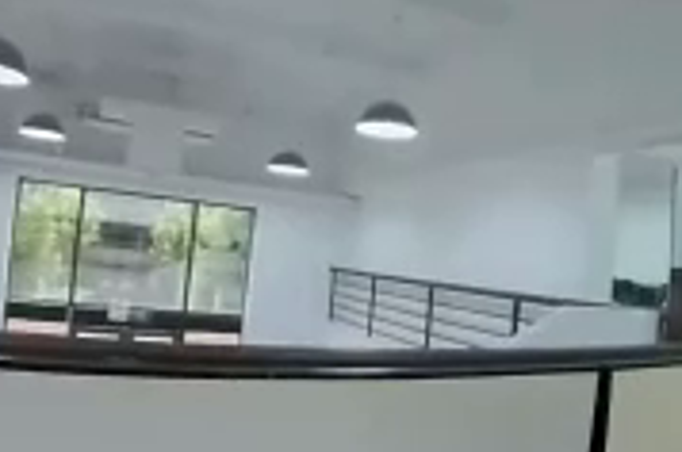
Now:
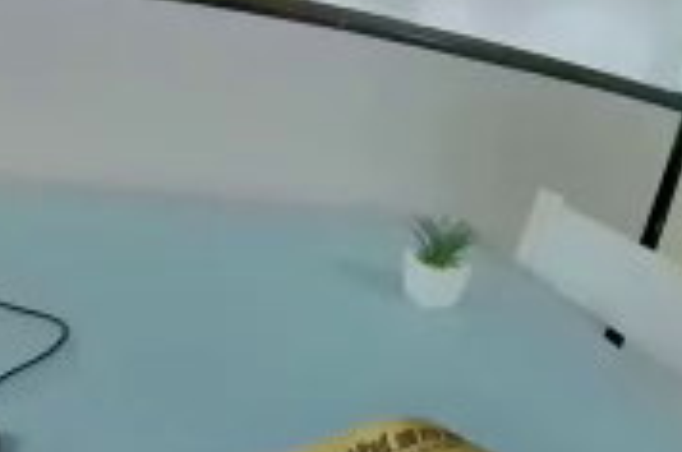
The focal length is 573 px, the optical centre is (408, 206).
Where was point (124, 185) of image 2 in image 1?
out of view
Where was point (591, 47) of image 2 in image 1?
[526, 262]
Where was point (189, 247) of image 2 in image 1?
out of view
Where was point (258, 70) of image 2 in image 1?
[204, 426]
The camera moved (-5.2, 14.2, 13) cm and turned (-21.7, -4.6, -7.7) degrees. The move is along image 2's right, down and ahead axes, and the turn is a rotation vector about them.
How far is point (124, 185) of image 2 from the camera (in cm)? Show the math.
Same point in image 1: out of view, so can't triangulate
Depth by eye ≈ 68.3 cm
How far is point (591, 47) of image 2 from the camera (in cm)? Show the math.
Same point in image 1: (526, 262)
Lens distortion: too large to triangulate
Depth by eye ≈ 478.5 cm
